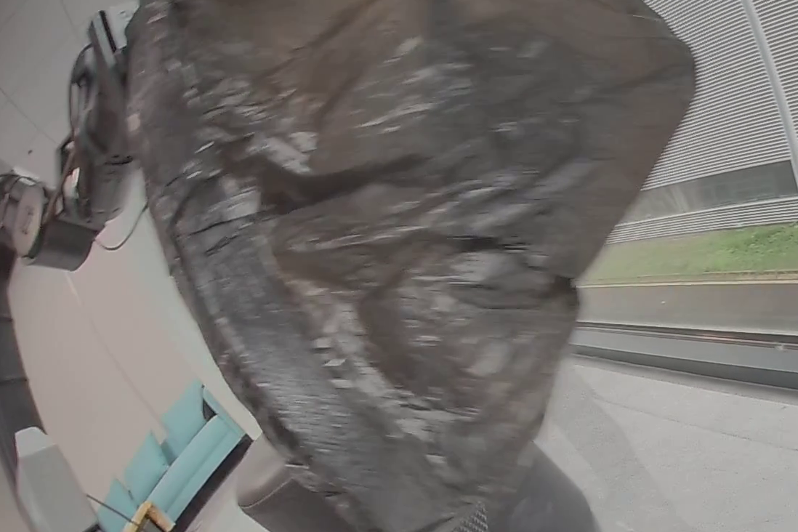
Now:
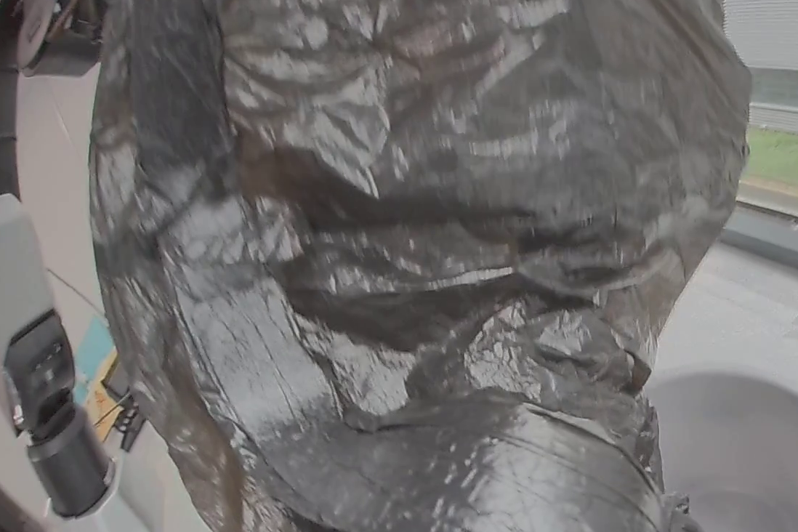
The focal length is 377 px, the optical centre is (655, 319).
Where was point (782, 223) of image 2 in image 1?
[767, 346]
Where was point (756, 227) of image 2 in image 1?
[743, 355]
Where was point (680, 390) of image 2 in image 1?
out of view
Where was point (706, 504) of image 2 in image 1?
out of view
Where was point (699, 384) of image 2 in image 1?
out of view
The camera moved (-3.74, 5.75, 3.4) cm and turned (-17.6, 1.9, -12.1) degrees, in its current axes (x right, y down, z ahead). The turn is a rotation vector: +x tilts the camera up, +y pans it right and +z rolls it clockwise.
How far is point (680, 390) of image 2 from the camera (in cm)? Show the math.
Match in image 1: out of view, so can't triangulate
Estimated depth ≈ 29.6 cm
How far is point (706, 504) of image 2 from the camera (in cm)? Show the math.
Match in image 1: out of view, so can't triangulate
Estimated depth ≈ 42.8 cm
